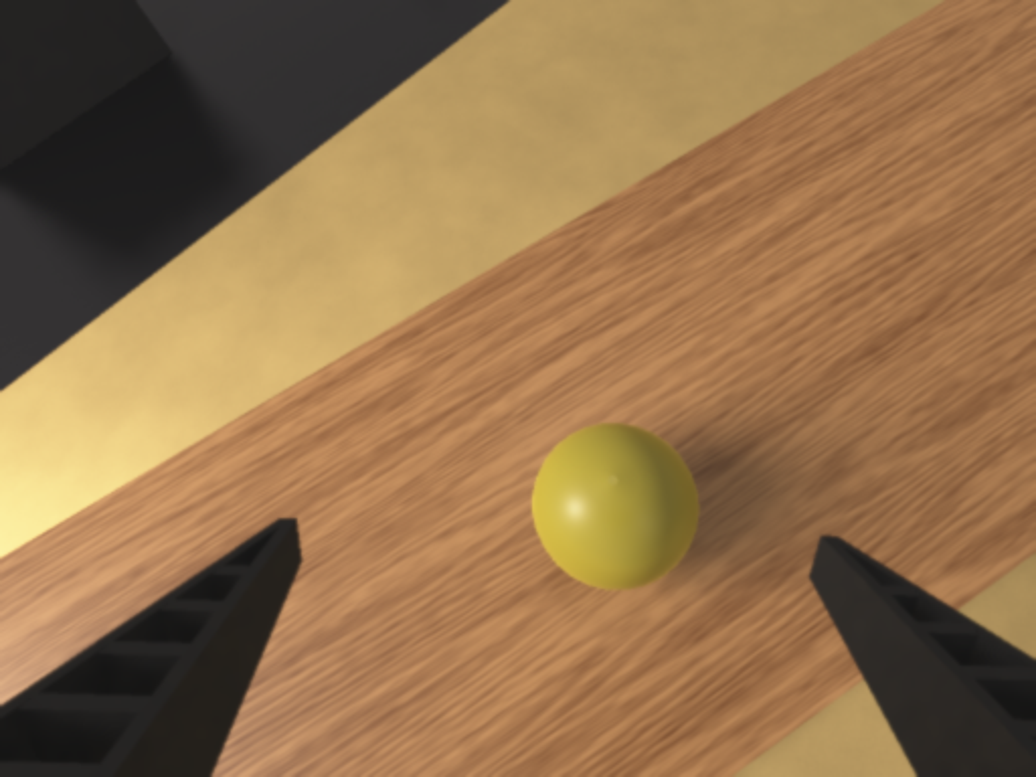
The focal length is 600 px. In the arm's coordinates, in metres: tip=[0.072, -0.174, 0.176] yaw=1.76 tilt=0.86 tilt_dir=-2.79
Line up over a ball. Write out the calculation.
Ball: at (616, 506)
Where the gripper would land if it went straight down: (591, 616)
Error right in the image ≈ 0.010 m
Error up in the image ≈ 0.027 m
Image right, in the arm's axes = (cos(yaw), sin(yaw)) = (cos(1.76), sin(1.76)) = (-0.188, 0.982)
Image up, in the arm's axes = (-sin(yaw), cos(yaw)) = (-0.982, -0.188)
Move = error right × image right + error up × image up = 0.010 × (-0.188, 0.982) + 0.027 × (-0.982, -0.188) = (-0.028, 0.005) m
New position = tip + move = (0.072, -0.174) + (-0.028, 0.005) = (0.044, -0.169) m
Distance to move = √((-0.028)² + 0.005²) = 0.028 m
Already lined up (within 0.02 m)? 0.028 ≥ 0.02, so no
